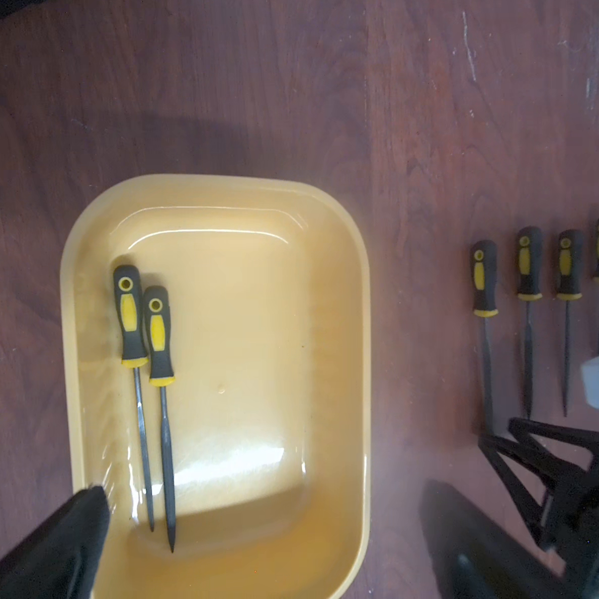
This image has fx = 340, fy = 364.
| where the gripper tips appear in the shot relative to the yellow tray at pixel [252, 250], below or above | below |
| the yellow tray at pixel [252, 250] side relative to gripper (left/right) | left |
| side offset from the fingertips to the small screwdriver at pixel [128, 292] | left: 9 centimetres |
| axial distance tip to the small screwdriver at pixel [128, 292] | 13 centimetres |
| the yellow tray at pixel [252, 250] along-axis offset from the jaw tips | 18 centimetres |
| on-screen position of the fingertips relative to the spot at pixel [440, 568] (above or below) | above |
